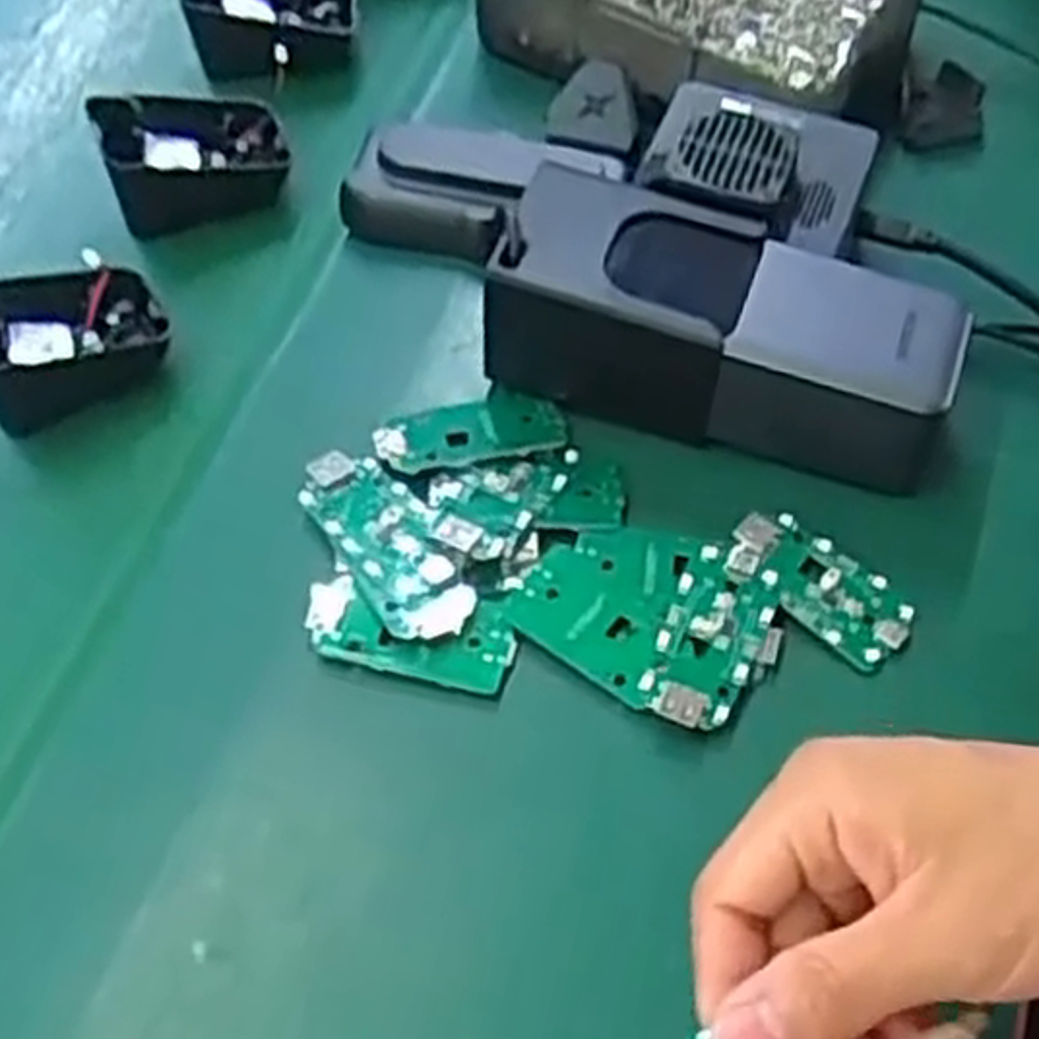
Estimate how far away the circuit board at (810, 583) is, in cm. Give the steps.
Opposite edges: (737, 527), (906, 649)
Actual size ~ 6.9 cm
Size in the image = sqrt((906 - 737)**2 + (649 - 527)**2) = 208 px
Focal length ~ 1390 px
Distance from the camera = focal length * actual size / size in the image = 1390 * 6.9 / 208 = 46.1 cm
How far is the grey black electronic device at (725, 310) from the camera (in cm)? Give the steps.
Opposite edges: (489, 264), (951, 403)
Actual size ~ 16.3 cm
Size in the image = sqrt((951 - 489)**2 + (403 - 264)**2) = 482 px
Distance from the camera = focal length * actual size / size in the image = 1390 * 16.3 / 482 = 47.0 cm
